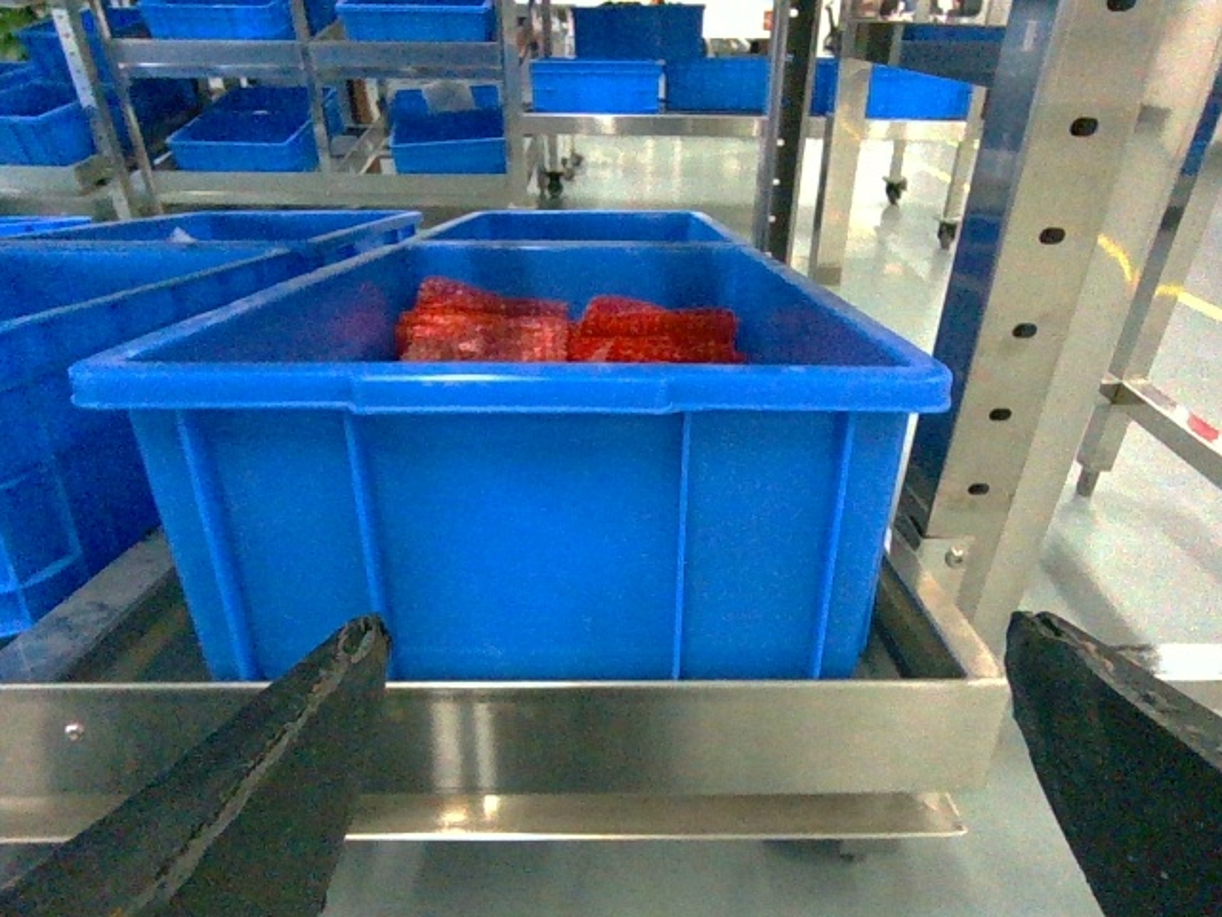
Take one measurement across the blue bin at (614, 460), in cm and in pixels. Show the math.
True size ≈ 31.3 cm
Edge pixels: (146, 460), (900, 460)
Size in the image = 900 - 146 = 754 px
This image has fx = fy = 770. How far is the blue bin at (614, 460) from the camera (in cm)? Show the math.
Depth = focal length * true size / size in the image = 770 * 31.3 / 754 = 32.0 cm
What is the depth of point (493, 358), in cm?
61.1
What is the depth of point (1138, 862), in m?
0.080
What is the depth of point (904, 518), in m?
0.494
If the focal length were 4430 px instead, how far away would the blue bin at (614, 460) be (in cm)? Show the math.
Depth = focal length * true size / size in the image = 4430 * 31.3 / 754 = 183.9 cm
